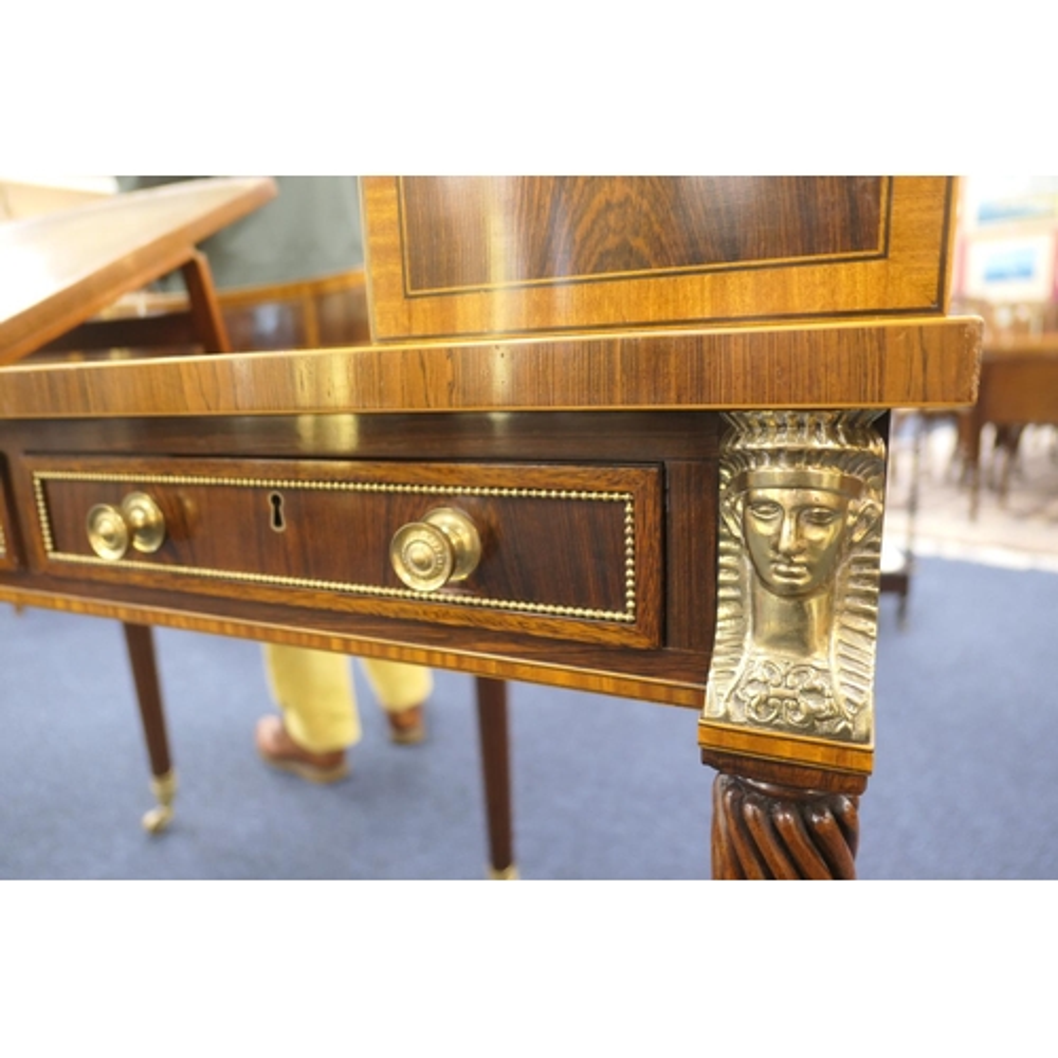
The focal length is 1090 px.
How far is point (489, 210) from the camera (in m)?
0.47
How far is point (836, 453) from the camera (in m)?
0.38
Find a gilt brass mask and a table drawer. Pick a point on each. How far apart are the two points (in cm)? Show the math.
Gilt brass mask: at (796, 578), depth ≈ 38.5 cm
Table drawer: at (356, 521), depth ≈ 48.2 cm
Gap across the image ≈ 17.2 cm
Depth gap = 48.2 - 38.5 = 9.7 cm
Distance = √(gap across the image² + depth gap²) = √(17.2² + 9.7²) = 19.7 cm
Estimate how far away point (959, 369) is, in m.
0.35
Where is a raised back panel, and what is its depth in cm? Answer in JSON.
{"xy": [650, 252], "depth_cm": 44.7}
